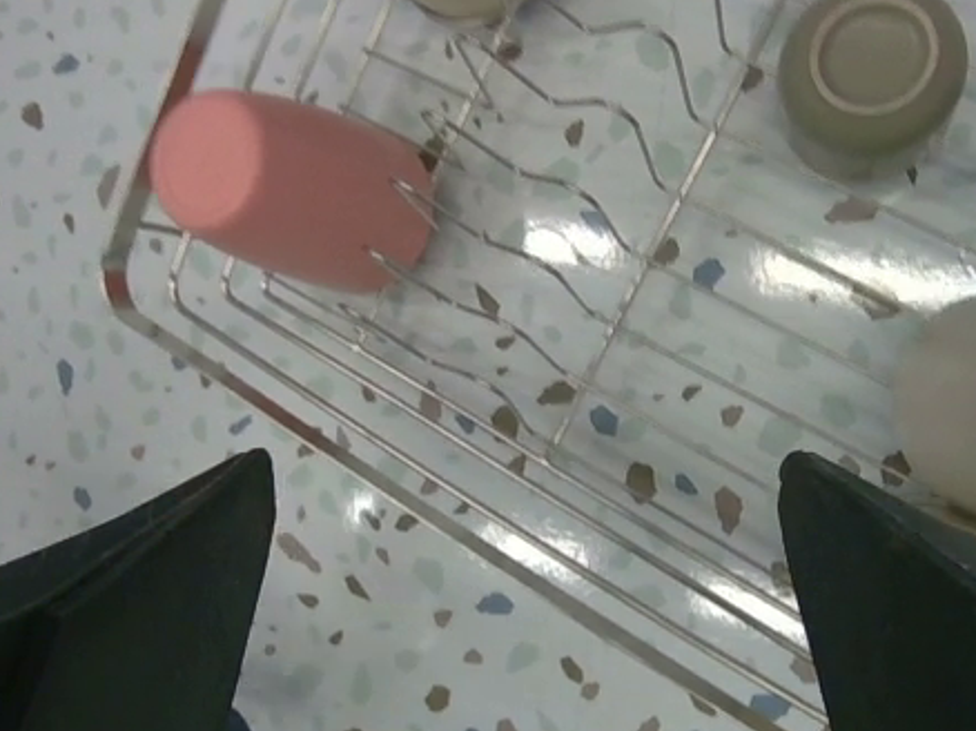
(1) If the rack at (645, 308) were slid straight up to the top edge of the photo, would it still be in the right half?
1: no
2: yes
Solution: 2
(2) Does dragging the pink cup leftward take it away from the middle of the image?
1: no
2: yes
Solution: 2
